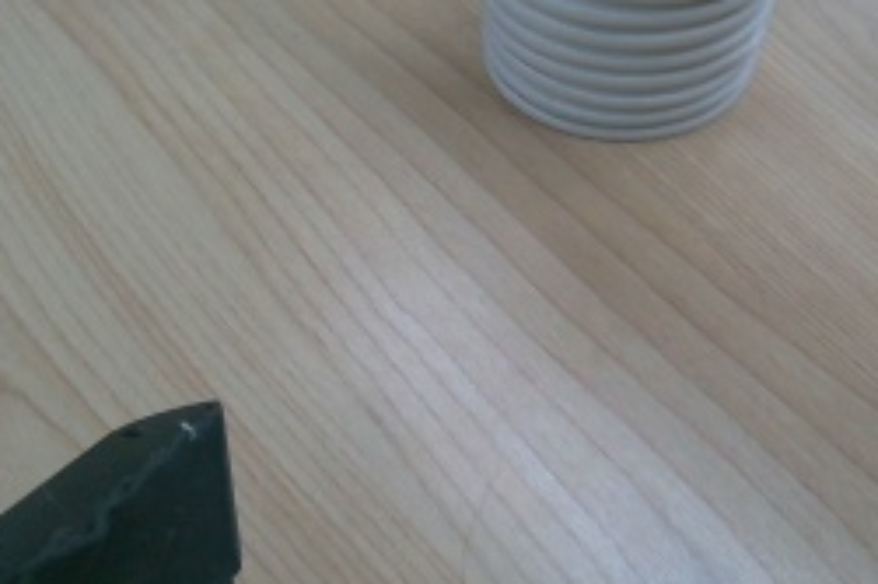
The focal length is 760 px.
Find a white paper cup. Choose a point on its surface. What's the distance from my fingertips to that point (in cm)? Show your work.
Where the fingertips would meet: at (583, 428), depth: about 11.2 cm
White paper cup: at (620, 43), depth: about 16.6 cm
Forward = object depth - fingertip depth = 16.6 - 11.2 = 5.4 cm
Right of the fingertips: about 1.2 cm
Down from the fingertips: about -8.1 cm
Distance = sqrt(forward^2 + right^2 + down^2) = sqrt(5.4^2 + 1.2^2 + (-8.1)^2) = 9.8 cm
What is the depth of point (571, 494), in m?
0.141
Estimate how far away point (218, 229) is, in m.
0.175
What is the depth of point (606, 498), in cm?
14.1
